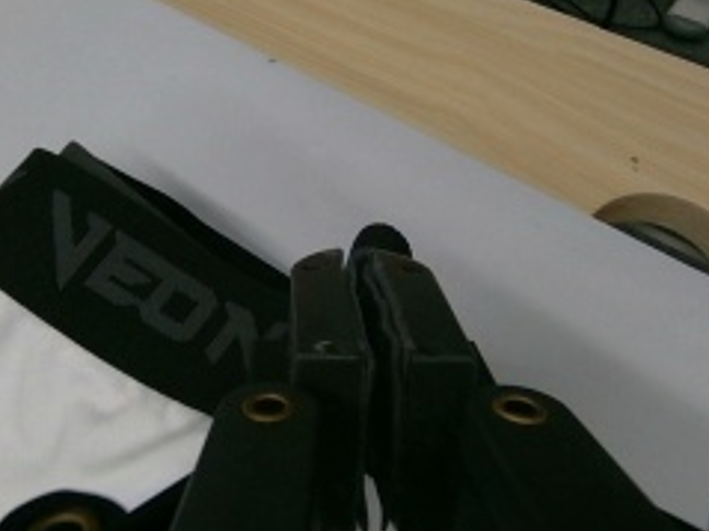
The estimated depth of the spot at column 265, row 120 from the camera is 23 centimetres.
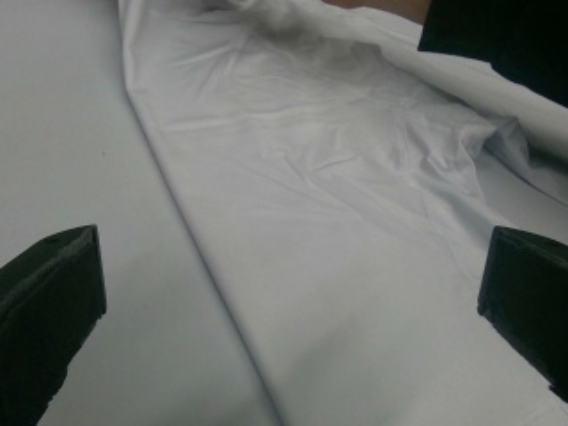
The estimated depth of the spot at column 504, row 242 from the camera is 8 centimetres.
